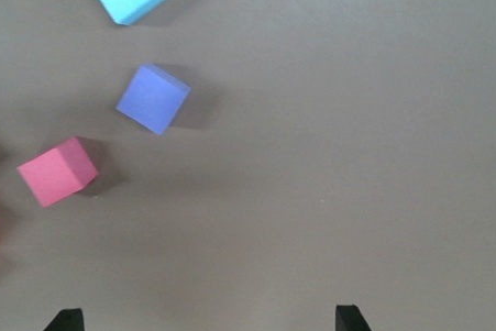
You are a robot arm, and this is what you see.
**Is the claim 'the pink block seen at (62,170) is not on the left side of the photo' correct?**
no

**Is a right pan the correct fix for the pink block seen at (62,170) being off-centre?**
no

